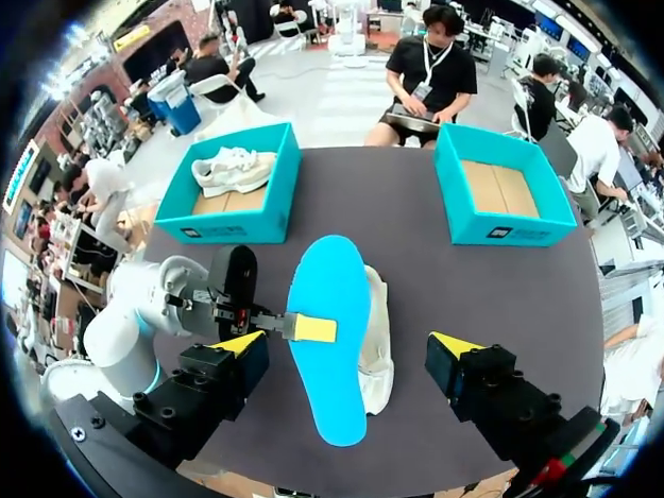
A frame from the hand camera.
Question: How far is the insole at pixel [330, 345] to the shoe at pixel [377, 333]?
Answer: 164 mm

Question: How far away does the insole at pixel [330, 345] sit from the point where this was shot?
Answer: 208 mm

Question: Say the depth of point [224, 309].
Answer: 186 mm

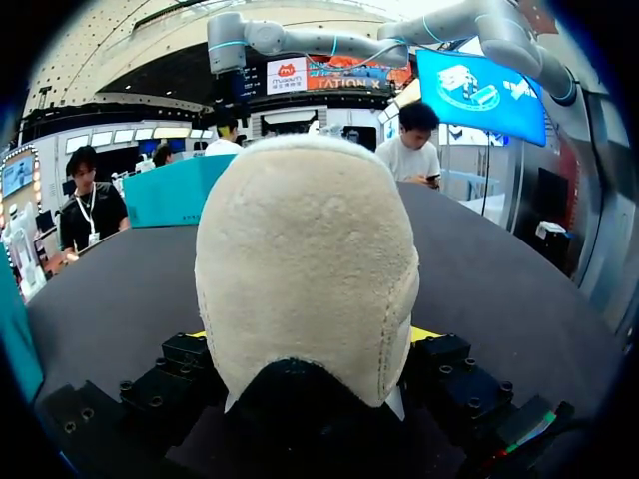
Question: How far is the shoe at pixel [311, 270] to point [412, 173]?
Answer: 1395 mm

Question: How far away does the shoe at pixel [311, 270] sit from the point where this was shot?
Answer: 49 mm

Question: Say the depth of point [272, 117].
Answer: 6143 mm

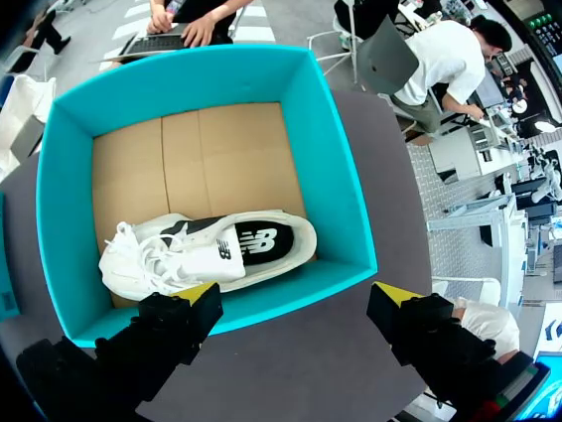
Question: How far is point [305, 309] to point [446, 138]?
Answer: 2001 mm

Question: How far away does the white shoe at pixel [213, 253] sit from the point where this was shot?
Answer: 201 mm

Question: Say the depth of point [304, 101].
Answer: 266 mm

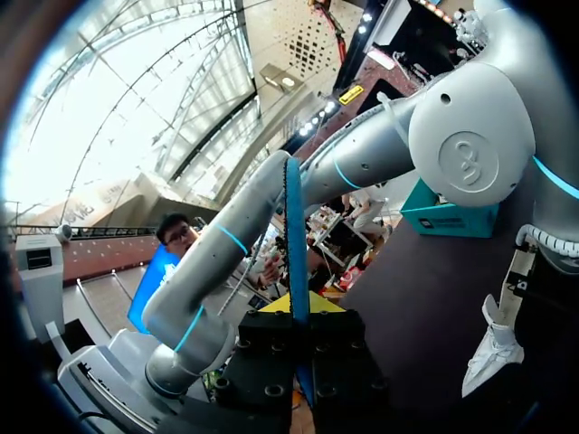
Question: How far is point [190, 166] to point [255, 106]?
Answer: 3261 mm

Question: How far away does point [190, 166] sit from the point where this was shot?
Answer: 5574 mm

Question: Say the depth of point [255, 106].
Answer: 6037 mm

